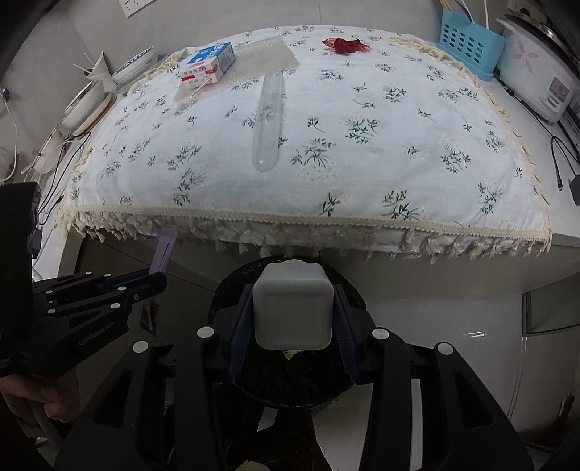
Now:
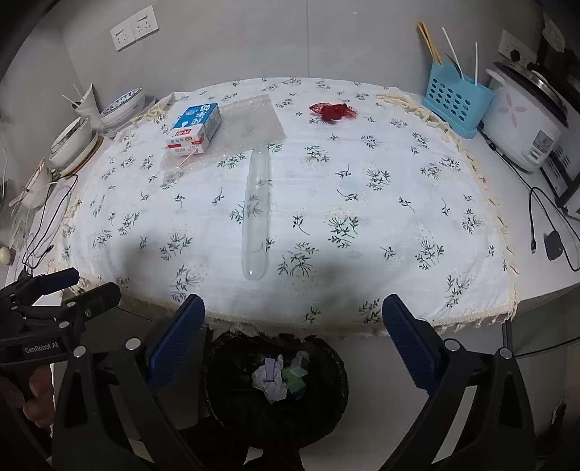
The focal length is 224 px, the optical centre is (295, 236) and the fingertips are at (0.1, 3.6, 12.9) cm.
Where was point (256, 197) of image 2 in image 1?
[269, 107]
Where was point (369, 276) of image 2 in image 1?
[392, 168]
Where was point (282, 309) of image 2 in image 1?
[295, 198]
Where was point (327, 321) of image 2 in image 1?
[347, 214]
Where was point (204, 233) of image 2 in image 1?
[214, 141]
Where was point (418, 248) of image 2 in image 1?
[443, 151]
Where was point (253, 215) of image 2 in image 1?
[266, 120]
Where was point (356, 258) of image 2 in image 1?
[376, 153]
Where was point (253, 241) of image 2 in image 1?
[265, 140]
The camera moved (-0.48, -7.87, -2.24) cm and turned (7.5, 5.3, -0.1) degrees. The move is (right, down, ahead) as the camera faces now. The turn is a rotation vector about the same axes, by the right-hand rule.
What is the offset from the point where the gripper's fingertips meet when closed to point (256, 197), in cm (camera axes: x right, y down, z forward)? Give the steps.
Match in image 1: (269, 107)
Lens distortion: too large to triangulate
Depth by eye ≈ 28.3 cm
Right of the camera ≈ -5.1 cm
Down from the camera ≈ -5.0 cm
From the fingertips = (right, down, depth) − fingertips = (-5.1, -5.0, 28.3) − (0.1, 3.6, 12.9) = (-5.2, -8.6, 15.4) cm
Is that point where the fingertips would close? no
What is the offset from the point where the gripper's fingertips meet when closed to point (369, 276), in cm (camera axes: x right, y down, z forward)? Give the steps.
Match in image 1: (392, 168)
Lens distortion: too large to triangulate
Depth by eye ≈ 22.3 cm
Right of the camera ≈ 7.7 cm
Down from the camera ≈ 4.2 cm
From the fingertips = (right, down, depth) − fingertips = (7.7, 4.2, 22.3) − (0.1, 3.6, 12.9) = (7.6, 0.6, 9.4) cm
Is that point where the fingertips would close? no
